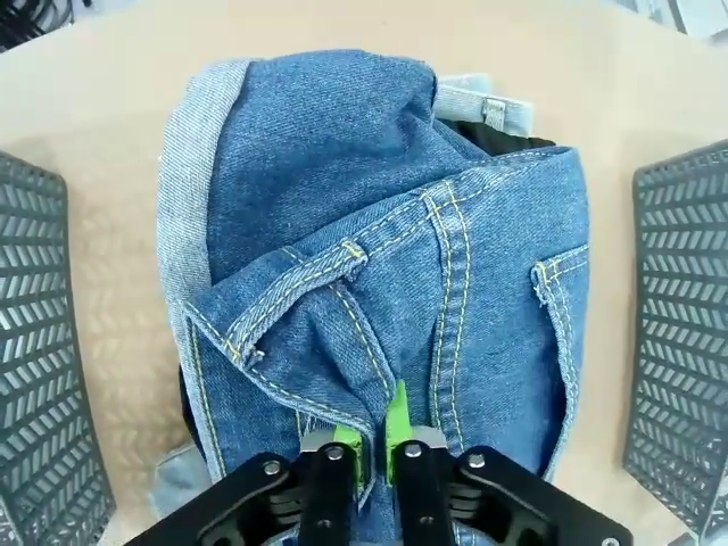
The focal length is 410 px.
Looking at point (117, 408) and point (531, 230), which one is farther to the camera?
point (117, 408)

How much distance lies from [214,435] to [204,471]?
117 millimetres

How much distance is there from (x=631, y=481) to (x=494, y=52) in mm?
407

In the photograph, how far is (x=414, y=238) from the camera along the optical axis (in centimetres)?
13.1

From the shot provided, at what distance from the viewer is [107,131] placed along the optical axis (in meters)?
0.240

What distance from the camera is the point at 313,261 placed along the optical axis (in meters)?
0.125

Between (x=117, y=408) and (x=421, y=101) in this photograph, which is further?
(x=117, y=408)

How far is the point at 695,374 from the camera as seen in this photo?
0.216m

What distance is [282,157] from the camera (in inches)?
5.44

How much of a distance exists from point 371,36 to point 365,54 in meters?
0.144

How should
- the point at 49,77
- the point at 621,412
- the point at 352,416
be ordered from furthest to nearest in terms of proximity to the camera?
the point at 621,412
the point at 49,77
the point at 352,416

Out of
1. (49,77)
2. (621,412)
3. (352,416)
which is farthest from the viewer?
(621,412)

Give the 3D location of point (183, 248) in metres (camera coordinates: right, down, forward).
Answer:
(-0.064, -0.009, 0.137)

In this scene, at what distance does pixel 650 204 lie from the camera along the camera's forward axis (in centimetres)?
26.4

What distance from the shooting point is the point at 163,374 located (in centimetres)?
25.5

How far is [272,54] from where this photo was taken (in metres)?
0.249

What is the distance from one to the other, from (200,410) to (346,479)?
71 mm

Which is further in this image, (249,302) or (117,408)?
(117,408)

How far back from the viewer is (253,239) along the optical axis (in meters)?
0.146

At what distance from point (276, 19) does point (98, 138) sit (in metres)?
0.152

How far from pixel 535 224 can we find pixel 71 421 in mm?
303

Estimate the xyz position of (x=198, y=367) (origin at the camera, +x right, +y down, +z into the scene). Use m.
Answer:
(-0.057, 0.033, 0.133)

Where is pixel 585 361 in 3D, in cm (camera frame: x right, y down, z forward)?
(17.6, 6.8, 28.7)
